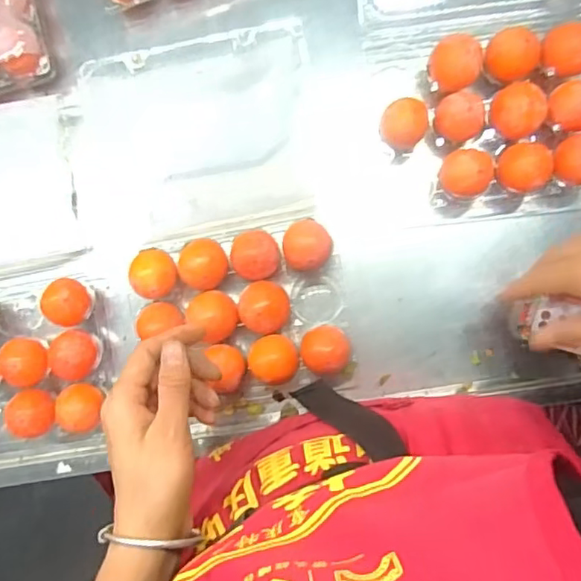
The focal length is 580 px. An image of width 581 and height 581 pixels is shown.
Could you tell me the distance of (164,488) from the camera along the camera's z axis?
349mm

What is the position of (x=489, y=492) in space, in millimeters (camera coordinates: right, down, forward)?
(84, 87, 245)

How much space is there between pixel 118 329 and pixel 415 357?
0.934 feet

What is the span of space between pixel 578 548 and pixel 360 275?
359 mm

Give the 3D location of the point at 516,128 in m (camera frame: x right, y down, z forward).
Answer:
(0.184, -0.131, 0.492)

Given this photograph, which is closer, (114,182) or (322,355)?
(322,355)

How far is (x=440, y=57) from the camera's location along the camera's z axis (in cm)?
50.9

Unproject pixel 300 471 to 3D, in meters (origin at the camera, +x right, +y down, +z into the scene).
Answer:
(0.006, 0.120, 0.376)

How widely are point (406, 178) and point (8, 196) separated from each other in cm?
37.1

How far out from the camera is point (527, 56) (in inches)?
19.43

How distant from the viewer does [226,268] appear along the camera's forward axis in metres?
0.517

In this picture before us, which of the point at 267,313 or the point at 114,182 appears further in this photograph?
the point at 114,182

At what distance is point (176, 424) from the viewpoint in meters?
0.362

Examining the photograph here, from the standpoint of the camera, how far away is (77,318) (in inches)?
20.00

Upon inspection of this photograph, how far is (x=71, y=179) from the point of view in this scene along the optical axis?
53.9 cm

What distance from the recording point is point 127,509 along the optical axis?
348mm

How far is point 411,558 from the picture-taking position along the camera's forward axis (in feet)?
0.727

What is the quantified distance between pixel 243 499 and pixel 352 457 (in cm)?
7.9

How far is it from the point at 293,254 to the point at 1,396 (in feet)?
1.041

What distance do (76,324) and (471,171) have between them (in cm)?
36.2
